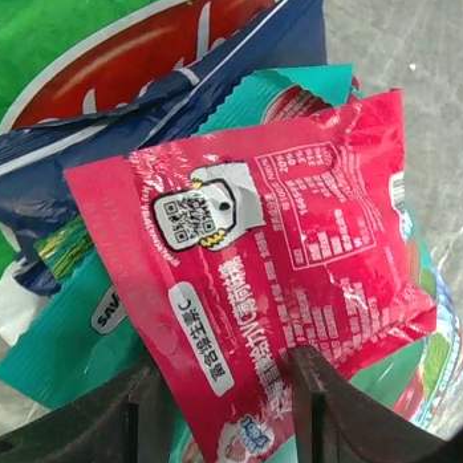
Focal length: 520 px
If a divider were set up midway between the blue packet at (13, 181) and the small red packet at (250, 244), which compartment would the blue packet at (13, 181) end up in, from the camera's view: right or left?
Left
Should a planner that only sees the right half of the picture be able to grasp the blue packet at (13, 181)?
No
